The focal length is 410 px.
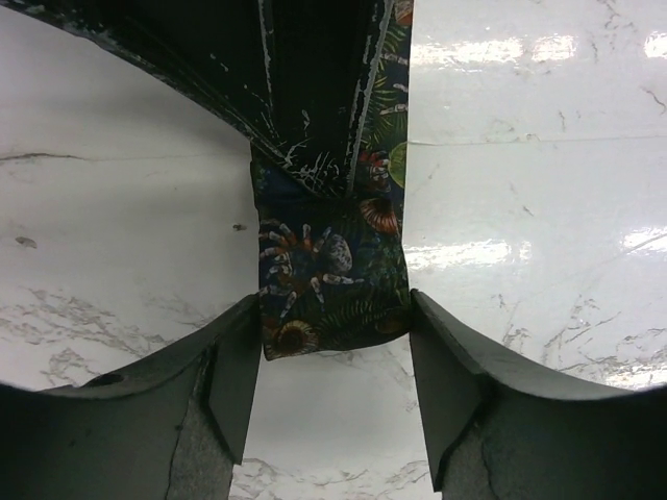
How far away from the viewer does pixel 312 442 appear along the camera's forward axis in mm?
180

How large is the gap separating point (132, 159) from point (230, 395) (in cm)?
9.4

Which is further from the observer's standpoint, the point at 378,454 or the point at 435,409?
the point at 378,454

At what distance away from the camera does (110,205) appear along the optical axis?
150 millimetres

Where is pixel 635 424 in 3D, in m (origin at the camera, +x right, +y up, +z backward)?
(0.030, -0.018, -0.042)

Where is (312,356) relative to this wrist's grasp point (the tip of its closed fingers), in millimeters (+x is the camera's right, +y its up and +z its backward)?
(-10, -25, -20)

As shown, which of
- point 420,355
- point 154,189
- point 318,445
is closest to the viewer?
point 420,355

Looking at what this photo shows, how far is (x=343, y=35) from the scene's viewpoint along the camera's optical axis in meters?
0.09

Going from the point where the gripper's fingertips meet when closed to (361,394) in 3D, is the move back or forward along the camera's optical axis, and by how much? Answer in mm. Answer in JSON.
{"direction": "forward", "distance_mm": 26}

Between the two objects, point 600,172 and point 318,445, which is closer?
point 600,172

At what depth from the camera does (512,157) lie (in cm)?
15.4

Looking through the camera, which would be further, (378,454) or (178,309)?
(378,454)

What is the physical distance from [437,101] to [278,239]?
77 millimetres

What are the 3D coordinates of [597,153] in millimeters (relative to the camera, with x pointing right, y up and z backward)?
(99, 38, -156)

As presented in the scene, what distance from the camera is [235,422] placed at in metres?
0.11

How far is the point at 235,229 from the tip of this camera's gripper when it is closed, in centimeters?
4.7

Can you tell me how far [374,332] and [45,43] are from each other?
14.6 cm

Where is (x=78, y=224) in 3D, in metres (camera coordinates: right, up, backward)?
(-0.097, 0.010, -0.151)

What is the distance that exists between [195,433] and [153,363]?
0.02m

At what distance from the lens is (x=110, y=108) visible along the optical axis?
0.14 meters

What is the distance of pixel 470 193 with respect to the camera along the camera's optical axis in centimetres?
15.7

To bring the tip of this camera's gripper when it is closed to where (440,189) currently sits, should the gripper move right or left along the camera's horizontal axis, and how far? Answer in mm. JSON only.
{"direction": "right", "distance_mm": 40}

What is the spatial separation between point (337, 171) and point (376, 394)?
0.330 ft

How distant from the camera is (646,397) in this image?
0.04 metres

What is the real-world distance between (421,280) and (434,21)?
0.09m

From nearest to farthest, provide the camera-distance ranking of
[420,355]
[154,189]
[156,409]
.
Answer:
[156,409] < [420,355] < [154,189]

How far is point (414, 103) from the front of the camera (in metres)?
0.15
